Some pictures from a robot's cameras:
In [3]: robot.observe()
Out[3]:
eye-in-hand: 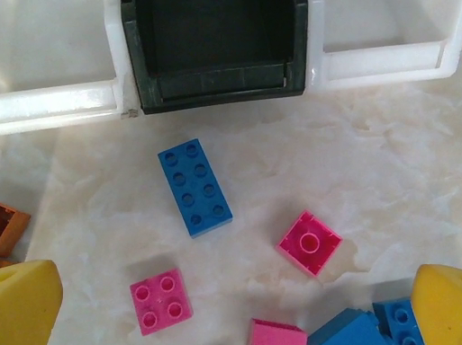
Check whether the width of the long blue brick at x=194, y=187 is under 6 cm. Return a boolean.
True
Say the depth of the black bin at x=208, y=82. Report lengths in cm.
25.4 cm
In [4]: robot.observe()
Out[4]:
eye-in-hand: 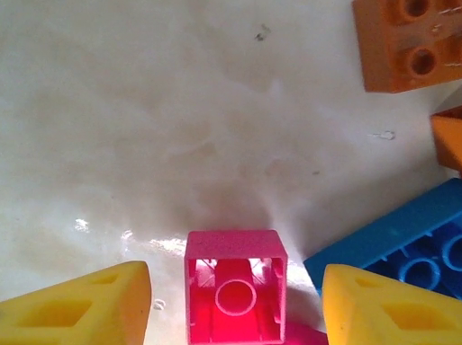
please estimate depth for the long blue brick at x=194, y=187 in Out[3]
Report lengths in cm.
24.6 cm
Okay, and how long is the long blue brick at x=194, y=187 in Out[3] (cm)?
6.5 cm
